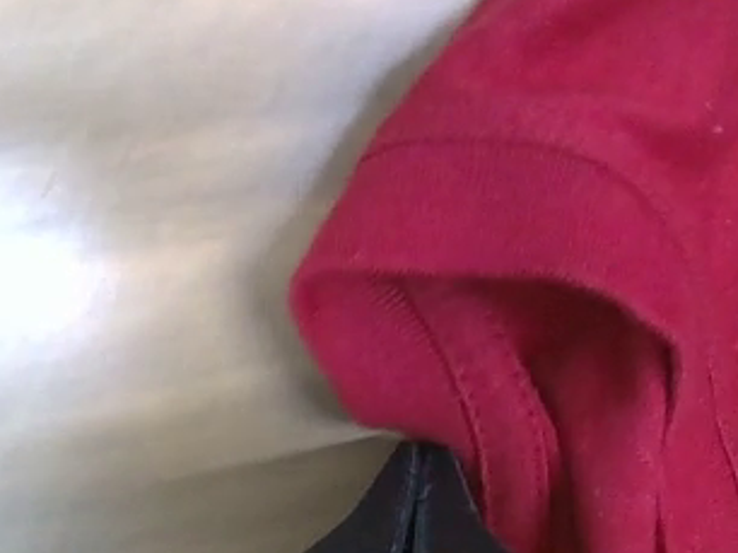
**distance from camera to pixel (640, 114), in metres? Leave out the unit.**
0.143

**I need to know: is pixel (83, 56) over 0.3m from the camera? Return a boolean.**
False

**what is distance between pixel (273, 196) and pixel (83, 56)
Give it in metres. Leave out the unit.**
0.032

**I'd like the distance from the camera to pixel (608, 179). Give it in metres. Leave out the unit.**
0.138

